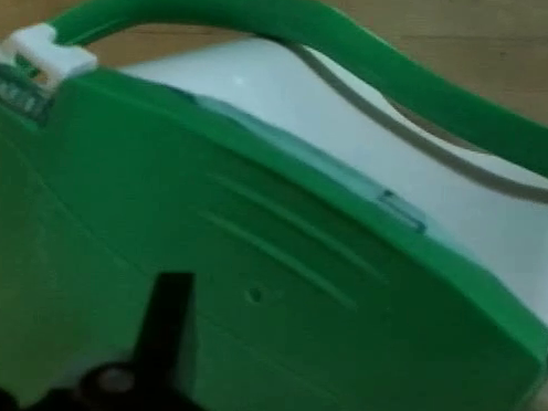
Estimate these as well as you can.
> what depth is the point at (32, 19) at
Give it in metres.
0.466 metres
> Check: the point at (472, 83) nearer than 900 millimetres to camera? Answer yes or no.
yes
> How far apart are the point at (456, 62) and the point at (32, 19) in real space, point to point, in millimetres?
244 millimetres
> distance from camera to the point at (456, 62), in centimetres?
37.9 centimetres
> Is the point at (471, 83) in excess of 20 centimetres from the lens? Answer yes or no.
yes
